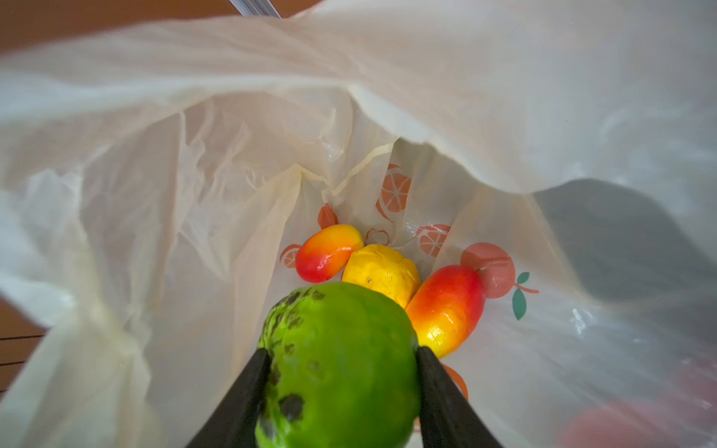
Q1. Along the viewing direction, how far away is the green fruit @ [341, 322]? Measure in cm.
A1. About 8.1 centimeters.

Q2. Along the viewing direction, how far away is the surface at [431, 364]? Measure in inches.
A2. About 3.2 inches.

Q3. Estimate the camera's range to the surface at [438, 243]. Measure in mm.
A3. 257 millimeters.

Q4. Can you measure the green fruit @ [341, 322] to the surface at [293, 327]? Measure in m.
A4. Best guess: 0.015 meters.

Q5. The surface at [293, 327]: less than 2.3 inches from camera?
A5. No.

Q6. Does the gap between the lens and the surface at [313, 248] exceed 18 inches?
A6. No.

